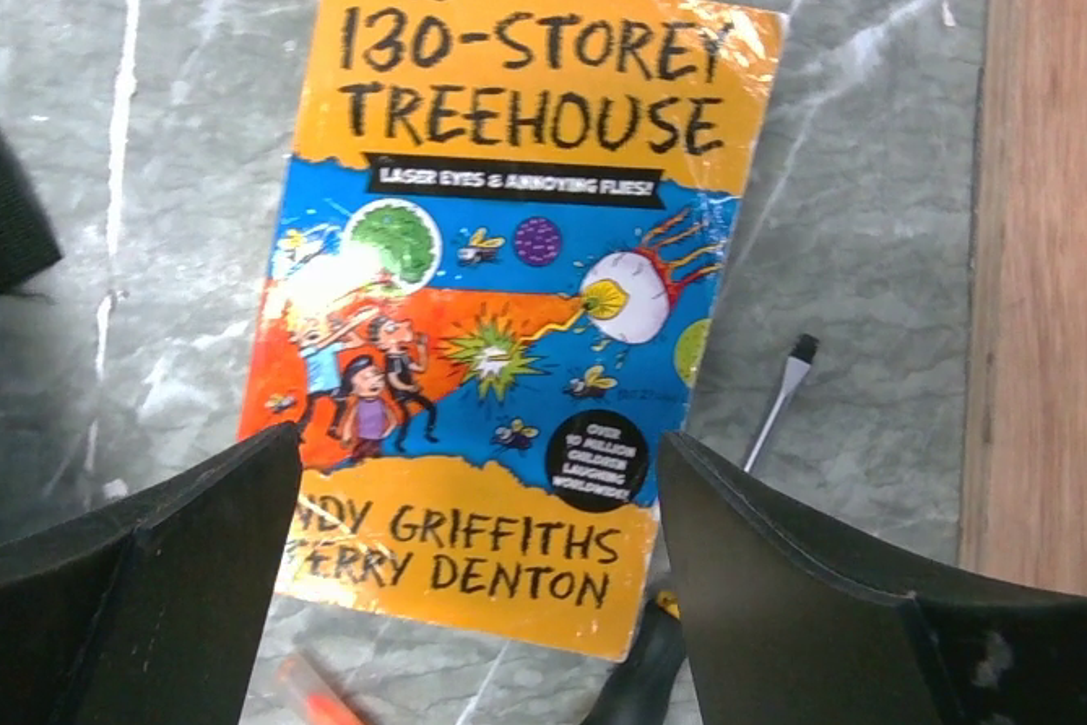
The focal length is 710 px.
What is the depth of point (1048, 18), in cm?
22.2
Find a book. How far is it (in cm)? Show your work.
Location: (517, 293)
Edge pixels: (272, 251), (705, 338)
Size in pixels = sqrt((705 - 272)^2 + (338 - 251)^2) = 442 px
Actual size ≈ 13.0 cm
Depth = focal length * actual size / size in pixels = 710 * 13.0 / 442 = 20.9 cm
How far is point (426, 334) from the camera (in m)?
0.21
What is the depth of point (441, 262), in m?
0.21
